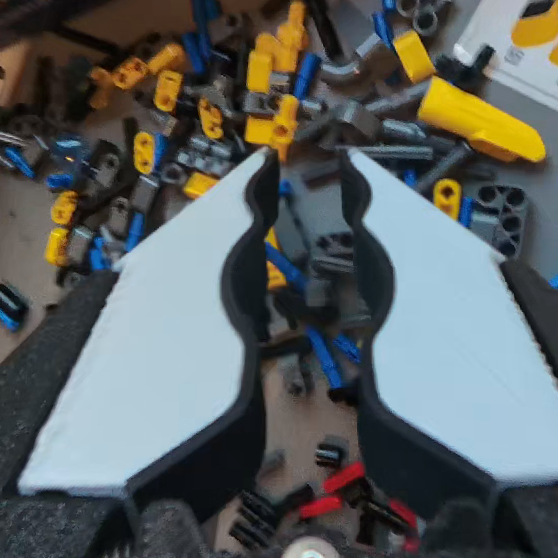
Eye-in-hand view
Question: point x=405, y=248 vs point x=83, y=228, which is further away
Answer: Point x=83, y=228

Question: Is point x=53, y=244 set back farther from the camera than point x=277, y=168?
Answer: Yep

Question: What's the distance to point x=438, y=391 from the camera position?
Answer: 75 mm

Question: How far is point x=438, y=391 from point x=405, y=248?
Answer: 32 mm

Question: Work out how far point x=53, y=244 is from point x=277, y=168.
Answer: 131 mm

